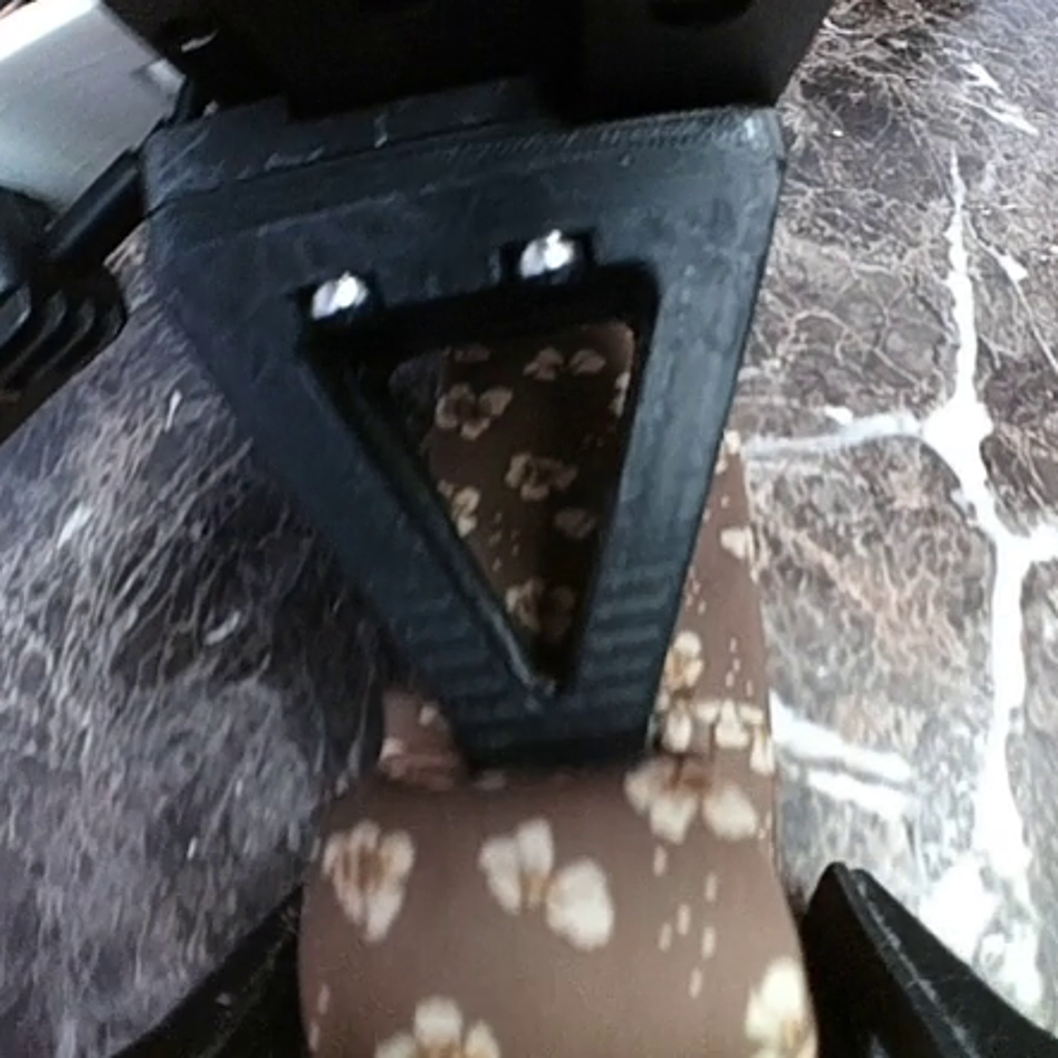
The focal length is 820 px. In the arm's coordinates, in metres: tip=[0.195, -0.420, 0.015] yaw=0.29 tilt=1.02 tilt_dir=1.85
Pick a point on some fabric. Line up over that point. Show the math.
Fabric: at (595, 913)
Where the gripper would land: (586, 922)
Error right in the image ≈ 0.000 m
Error up in the image ≈ -0.001 m
Image right, in the arm's axes = (cos(yaw), sin(yaw)) = (cos(0.29), sin(0.29)) = (0.958, 0.286)
Image up, in the arm's axes = (-sin(yaw), cos(yaw)) = (-0.286, 0.958)
Move = error right · image right + error up · image up = 0.000 · (0.958, 0.286) + (-0.001) · (-0.286, 0.958) = (0.000, -0.001) m
Target = tip + move = (0.195, -0.420) + (0.000, -0.001) = (0.195, -0.421) m
Distance to move = √(0.000² + (-0.001)²) = 0.001 m
Lined up before moving (within 0.02 m)? 0.001 < 0.02, so yes
